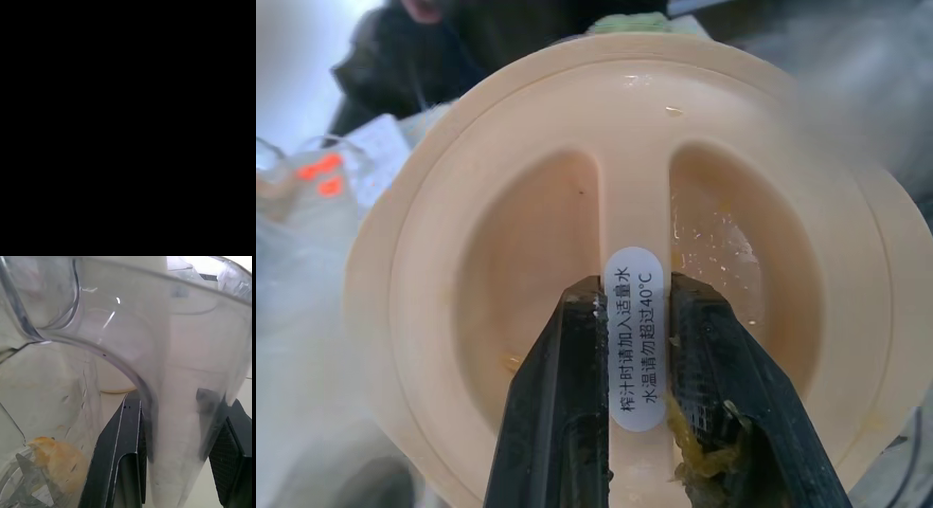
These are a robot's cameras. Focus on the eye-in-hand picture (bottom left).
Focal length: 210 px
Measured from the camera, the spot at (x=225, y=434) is 2.5 in away.
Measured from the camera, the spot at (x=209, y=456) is 3.1 in away.
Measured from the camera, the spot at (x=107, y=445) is 2.4 in away.
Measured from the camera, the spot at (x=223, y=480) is 2.6 in away.
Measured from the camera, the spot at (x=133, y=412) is 2.8 in away.
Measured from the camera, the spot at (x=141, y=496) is 2.7 in away.
